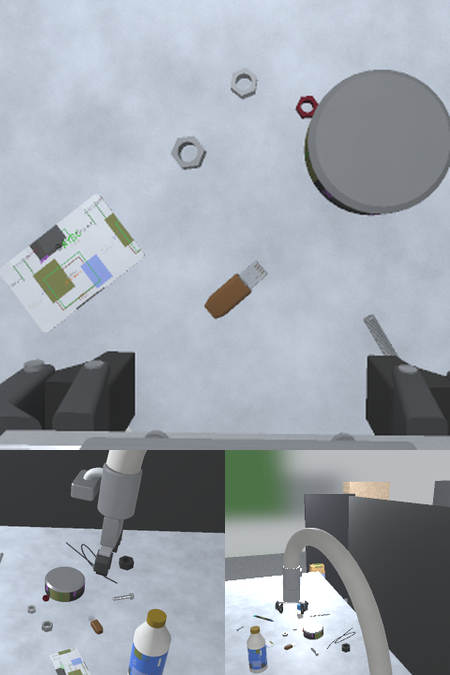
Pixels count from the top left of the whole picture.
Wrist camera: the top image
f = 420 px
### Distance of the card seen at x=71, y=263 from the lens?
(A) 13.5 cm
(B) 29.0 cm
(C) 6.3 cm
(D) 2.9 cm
(B) 29.0 cm

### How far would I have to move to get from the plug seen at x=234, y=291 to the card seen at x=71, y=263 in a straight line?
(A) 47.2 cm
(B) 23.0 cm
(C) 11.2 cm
(C) 11.2 cm

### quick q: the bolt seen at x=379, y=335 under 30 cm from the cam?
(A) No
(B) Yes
(B) Yes

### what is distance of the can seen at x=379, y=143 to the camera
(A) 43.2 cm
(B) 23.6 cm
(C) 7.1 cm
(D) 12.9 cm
(B) 23.6 cm

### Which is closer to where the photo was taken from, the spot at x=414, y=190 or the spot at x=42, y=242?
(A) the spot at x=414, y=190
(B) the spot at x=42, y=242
(A) the spot at x=414, y=190

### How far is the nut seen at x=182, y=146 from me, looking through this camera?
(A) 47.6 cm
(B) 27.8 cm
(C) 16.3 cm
(B) 27.8 cm

